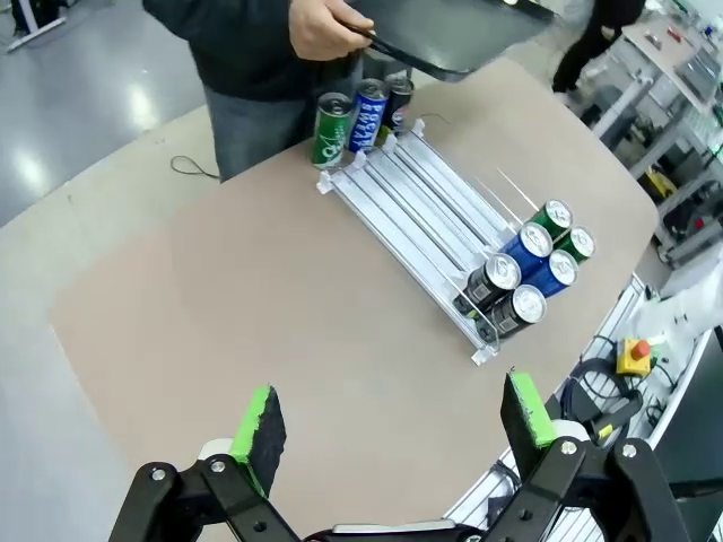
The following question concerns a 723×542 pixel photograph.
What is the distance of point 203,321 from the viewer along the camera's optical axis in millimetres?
534

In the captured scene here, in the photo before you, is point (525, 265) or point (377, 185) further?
point (377, 185)

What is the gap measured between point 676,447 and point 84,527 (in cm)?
179.4

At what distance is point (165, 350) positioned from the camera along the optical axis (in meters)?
0.51

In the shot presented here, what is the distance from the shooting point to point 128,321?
0.51 metres

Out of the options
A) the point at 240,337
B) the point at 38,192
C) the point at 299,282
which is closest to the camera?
the point at 240,337

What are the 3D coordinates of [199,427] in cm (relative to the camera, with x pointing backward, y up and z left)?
(-47.9, -19.6, 21.0)

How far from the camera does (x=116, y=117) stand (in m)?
1.68

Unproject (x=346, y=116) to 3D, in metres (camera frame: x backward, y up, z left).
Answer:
(-0.567, 0.233, 0.022)

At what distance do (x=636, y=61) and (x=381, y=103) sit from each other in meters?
4.17

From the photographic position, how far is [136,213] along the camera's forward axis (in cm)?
151.0

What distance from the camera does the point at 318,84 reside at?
0.69m

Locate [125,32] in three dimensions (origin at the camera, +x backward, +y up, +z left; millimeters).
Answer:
(-1940, 1536, 1479)

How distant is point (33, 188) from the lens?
144.0 centimetres

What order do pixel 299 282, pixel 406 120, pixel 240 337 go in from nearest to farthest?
pixel 240 337
pixel 299 282
pixel 406 120

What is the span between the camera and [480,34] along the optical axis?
51.6 cm

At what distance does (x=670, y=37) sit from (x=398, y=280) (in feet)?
8.65

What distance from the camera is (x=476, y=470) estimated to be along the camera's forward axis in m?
0.53

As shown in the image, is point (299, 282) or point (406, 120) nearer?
point (299, 282)

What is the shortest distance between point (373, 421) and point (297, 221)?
0.32 metres

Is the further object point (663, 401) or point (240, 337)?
point (663, 401)

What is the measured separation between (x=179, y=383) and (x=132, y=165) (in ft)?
4.90

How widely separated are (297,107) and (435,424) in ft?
1.98
